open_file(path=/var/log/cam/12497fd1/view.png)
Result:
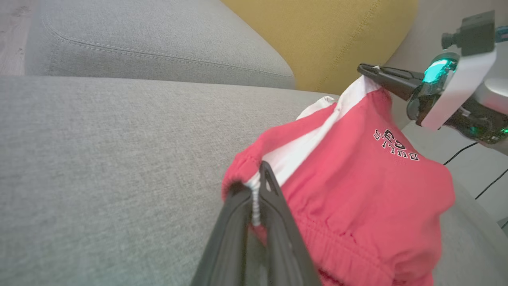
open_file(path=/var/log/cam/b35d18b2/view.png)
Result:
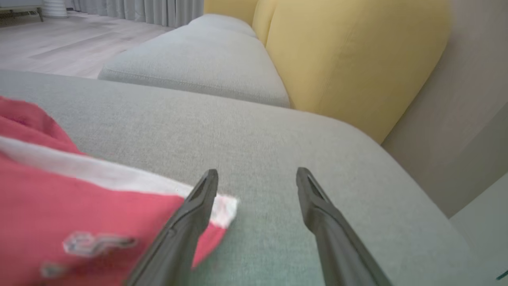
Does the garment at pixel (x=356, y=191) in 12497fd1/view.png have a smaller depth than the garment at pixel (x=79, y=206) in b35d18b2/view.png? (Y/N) N
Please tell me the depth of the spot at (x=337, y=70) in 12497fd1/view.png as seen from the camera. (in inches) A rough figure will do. ~23 inches
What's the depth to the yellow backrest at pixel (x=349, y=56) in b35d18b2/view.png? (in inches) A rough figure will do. ~19 inches
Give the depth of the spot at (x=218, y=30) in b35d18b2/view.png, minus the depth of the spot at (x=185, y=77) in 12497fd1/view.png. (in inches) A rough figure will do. 32 inches
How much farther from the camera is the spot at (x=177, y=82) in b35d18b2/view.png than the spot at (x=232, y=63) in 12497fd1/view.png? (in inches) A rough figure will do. 5 inches
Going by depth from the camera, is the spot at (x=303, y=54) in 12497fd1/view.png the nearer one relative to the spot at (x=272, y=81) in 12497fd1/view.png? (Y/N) N
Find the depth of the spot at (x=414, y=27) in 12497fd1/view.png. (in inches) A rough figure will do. ~24 inches
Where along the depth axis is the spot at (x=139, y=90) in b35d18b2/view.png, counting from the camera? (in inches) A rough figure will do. ~13 inches
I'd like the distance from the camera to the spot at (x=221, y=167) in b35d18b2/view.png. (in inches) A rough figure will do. ~9 inches
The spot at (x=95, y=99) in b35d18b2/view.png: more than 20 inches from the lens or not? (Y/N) N
